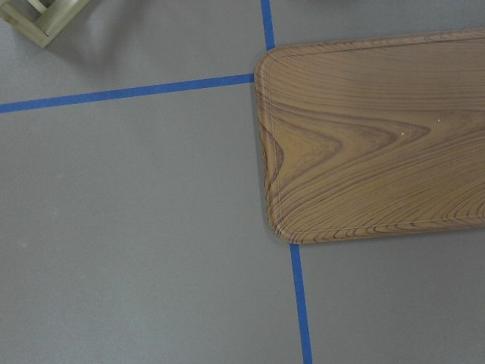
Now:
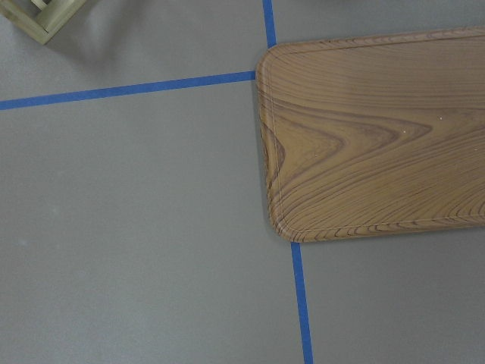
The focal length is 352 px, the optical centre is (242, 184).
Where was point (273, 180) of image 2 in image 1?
[272, 182]
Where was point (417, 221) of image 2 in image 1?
[415, 222]
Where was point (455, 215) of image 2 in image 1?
[453, 216]
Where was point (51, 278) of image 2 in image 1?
[52, 280]
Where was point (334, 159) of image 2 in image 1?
[333, 161]
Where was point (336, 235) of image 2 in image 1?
[334, 236]
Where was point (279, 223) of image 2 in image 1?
[278, 224]
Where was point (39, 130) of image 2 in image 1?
[39, 133]
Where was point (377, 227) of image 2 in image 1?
[375, 228]
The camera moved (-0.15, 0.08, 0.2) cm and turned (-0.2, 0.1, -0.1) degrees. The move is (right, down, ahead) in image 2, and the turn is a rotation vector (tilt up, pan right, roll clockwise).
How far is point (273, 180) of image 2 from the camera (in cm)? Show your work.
In image 1: (272, 182)
Lens distortion: small
Corrected for the turn = (272, 182) rotated by (0.2, -0.1, 0.1) degrees = (271, 181)
Parallax in x = 271 - 273 = -2 px, too small to triangulate
Estimated depth ~ 38.3 cm
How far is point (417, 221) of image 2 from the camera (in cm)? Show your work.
In image 1: (415, 222)
Lens distortion: small
Corrected for the turn = (415, 222) rotated by (0.2, -0.1, 0.1) degrees = (414, 221)
Parallax in x = 414 - 417 = -3 px, too small to triangulate
Estimated depth ~ 37.9 cm
